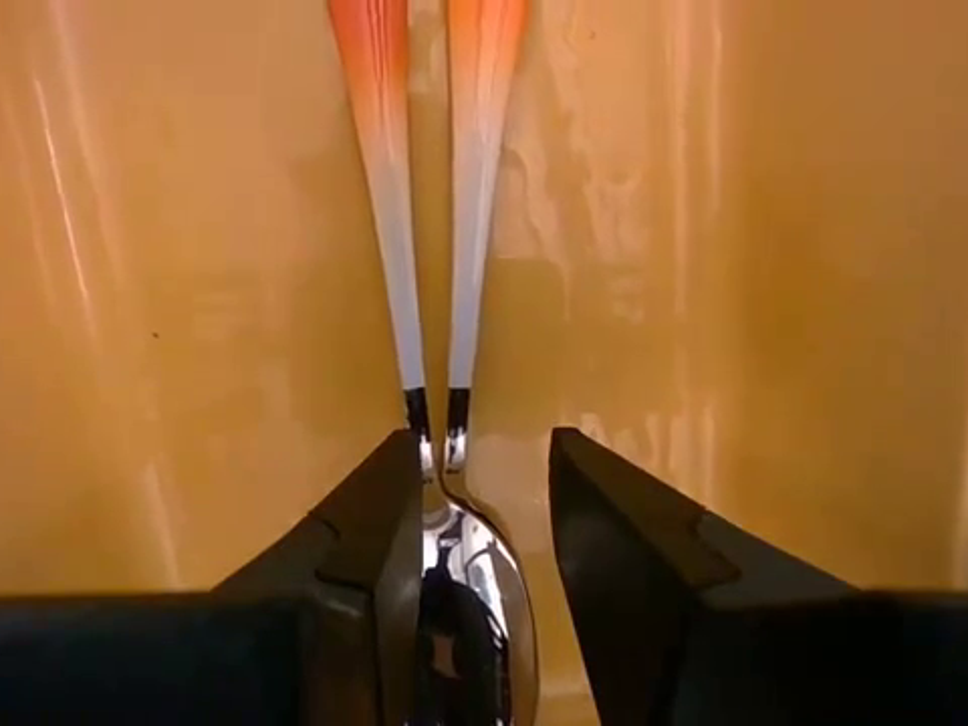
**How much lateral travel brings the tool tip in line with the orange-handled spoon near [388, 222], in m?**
Left: 0.016 m.

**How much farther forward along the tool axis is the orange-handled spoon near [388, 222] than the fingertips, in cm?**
Approx. 1.7 cm.

